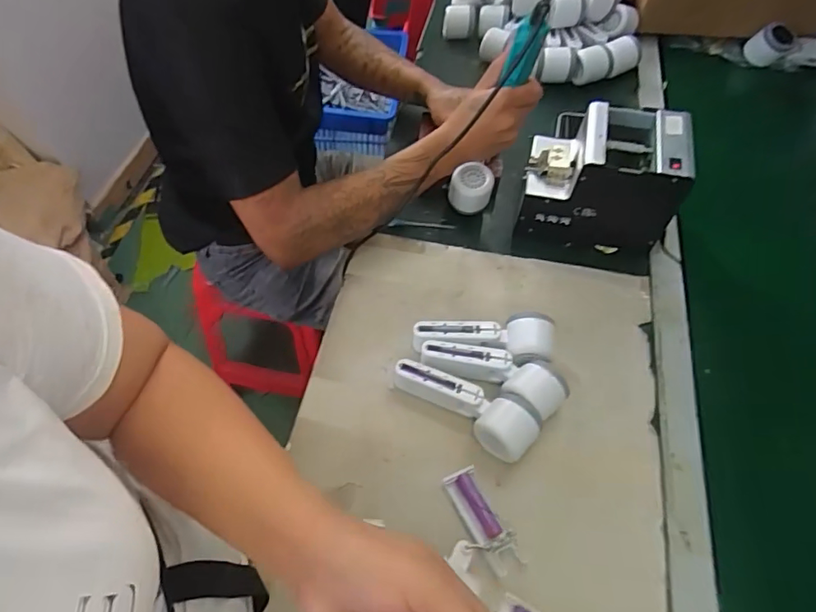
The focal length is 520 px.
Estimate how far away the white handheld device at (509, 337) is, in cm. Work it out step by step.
Edge pixels: (413, 336), (553, 336)
Physical size ≈ 17.2 cm
Size in the image = 553 - 413 = 140 px
Depth = focal length · physical size / size in the image = 520 · 17.2 / 140 = 63.9 cm
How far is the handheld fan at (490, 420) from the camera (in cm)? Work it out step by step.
Edge pixels: (395, 365), (533, 444)
Physical size ≈ 18.3 cm
Size in the image = √((533 - 395)² + (444 - 365)²) = 159 px
Depth = focal length · physical size / size in the image = 520 · 18.3 / 159 = 59.8 cm
